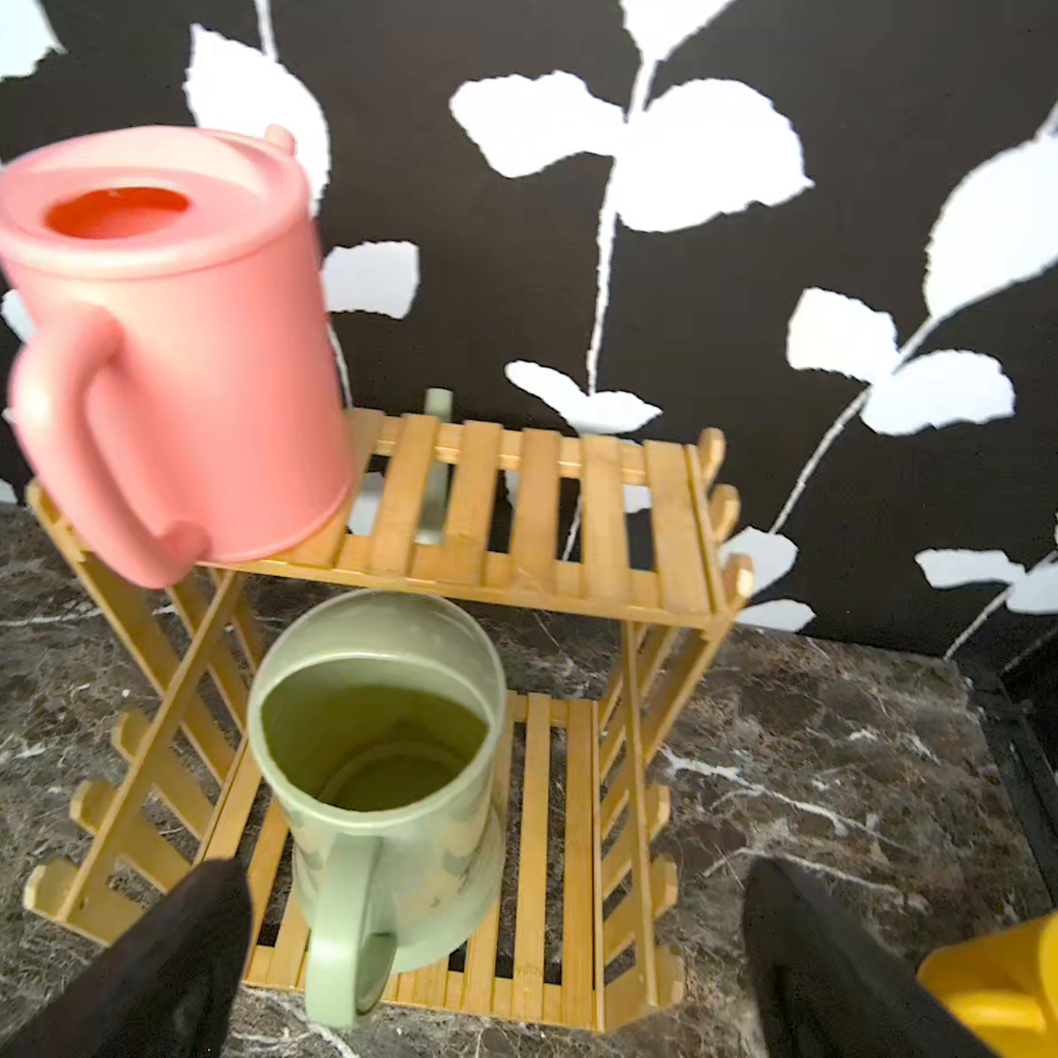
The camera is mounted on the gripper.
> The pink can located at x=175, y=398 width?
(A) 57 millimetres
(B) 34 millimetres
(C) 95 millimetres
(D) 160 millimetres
C
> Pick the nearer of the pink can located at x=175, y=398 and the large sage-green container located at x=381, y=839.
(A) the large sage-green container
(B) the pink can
B
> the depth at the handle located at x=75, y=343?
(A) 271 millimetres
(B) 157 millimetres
B
